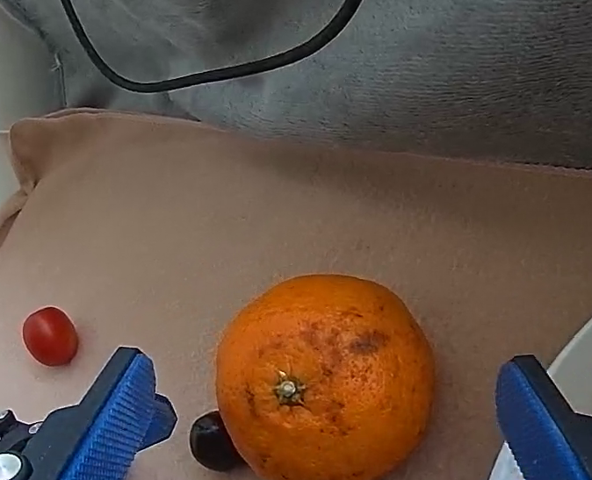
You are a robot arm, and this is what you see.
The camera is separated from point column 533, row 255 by 180mm.
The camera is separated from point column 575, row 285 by 166mm.
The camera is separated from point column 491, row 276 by 187mm.
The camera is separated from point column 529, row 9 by 113mm.
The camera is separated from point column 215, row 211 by 277mm.
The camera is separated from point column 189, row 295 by 258mm.
